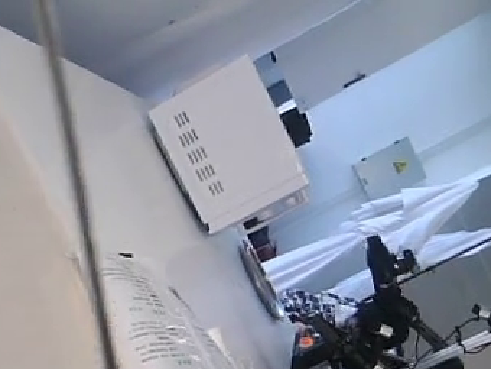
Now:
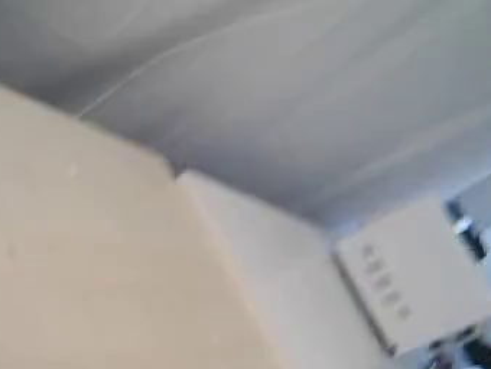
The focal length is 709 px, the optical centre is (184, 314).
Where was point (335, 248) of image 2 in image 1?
[148, 116]
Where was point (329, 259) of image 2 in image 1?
[143, 129]
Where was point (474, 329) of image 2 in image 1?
[288, 207]
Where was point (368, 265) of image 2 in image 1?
[182, 135]
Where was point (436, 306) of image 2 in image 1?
[248, 181]
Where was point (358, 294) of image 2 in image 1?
[173, 168]
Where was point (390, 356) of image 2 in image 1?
[206, 236]
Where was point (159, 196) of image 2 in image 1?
out of view
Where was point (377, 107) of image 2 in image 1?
out of view
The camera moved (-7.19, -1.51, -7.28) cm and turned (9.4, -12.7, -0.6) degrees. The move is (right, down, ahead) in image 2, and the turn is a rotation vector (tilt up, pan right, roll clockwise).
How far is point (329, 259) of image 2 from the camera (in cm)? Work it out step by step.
Same point in image 1: (143, 129)
Lens distortion: small
Without the rotation = (143, 129) rotated by (-9.4, 12.7, 0.6) degrees = (302, 249)
Parallax in x = 302 - 329 = -27 px
Pixels from centre = 302 - 184 = 118 px
Depth = (focal length * move right - pixels from centre * move ahead) / parallax = (709 * (-7.19) - 118 * (-7.28)) / (-27) = (-5097.71 - (-859.04)) / (-27) = -4238.67 / (-27) = 157.0 cm
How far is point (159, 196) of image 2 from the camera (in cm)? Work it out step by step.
Same point in image 1: out of view, so can't triangulate
Estimated depth ~ 83.0 cm
